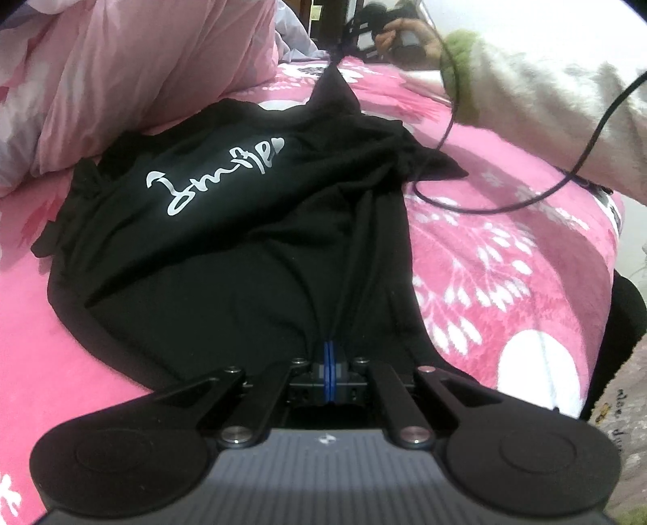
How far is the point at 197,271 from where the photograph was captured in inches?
7.74

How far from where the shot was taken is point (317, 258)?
8.29 inches

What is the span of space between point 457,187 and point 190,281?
0.286 m

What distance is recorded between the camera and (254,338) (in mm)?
168

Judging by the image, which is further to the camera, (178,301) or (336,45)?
(336,45)

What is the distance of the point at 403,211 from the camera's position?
0.253m

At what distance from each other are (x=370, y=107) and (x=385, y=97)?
107 millimetres

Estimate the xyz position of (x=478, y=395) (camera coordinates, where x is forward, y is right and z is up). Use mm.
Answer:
(74, 44, -34)

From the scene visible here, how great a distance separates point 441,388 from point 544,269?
0.779 feet

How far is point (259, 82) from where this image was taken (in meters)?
0.507

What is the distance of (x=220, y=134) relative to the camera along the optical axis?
1.099ft

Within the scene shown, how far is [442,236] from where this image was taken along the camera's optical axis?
0.802 feet

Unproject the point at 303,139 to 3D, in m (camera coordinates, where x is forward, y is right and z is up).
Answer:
(0.334, -0.025, 0.166)

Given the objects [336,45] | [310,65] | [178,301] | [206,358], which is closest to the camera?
[206,358]

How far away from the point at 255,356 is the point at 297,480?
0.118 metres

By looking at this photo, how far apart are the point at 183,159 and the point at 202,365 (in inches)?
9.83

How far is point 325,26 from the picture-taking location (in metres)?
2.250

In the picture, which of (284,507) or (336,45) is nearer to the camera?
(284,507)

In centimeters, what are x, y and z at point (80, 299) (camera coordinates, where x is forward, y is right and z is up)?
(16.5, -17.5, -1.5)

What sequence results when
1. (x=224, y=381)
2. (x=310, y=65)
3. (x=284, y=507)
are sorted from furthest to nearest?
(x=310, y=65) > (x=224, y=381) > (x=284, y=507)

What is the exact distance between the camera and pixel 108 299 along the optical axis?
0.558ft

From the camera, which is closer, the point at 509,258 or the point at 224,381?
the point at 224,381

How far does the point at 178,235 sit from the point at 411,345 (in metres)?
0.174
